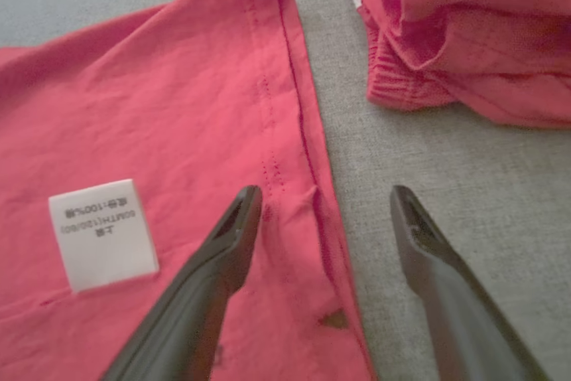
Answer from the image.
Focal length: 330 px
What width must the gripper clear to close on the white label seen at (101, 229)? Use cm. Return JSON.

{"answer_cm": 2.8}

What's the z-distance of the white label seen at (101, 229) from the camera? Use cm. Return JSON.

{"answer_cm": 10.5}

